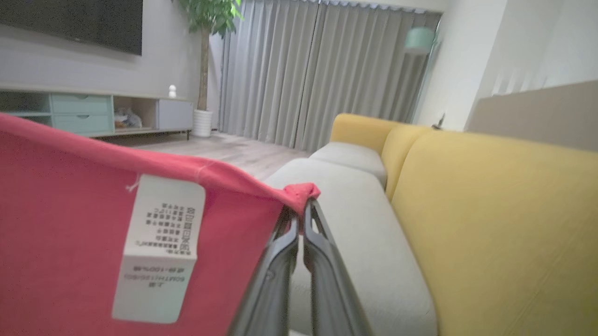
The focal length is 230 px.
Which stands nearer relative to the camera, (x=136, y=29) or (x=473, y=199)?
(x=473, y=199)

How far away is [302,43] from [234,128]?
5.328 feet

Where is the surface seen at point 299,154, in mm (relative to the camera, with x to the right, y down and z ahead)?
(0, -193, 3303)

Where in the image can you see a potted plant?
(210, 18)

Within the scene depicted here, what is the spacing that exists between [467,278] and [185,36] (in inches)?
140.29

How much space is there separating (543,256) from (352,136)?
7.748ft

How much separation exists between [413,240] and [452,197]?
0.778ft

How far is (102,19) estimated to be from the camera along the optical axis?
6.362 feet

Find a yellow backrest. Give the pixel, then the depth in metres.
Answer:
(490,210), 0.412 metres

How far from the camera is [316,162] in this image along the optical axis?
1317 millimetres

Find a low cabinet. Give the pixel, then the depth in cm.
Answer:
(92, 109), 180.1 cm

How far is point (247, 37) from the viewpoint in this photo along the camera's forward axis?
3.54 metres

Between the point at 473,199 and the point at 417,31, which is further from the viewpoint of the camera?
the point at 417,31

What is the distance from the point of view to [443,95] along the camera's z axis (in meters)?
1.98

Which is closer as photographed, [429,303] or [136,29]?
[429,303]

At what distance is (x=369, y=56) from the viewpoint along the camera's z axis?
10.311 ft

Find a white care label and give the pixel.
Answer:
(161, 247)

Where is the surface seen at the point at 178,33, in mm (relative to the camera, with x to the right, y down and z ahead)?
(-1434, -1598, 2835)

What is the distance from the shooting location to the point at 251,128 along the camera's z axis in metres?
3.77

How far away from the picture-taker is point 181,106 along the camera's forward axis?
264.4 cm

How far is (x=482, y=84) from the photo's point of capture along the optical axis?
130.9 centimetres
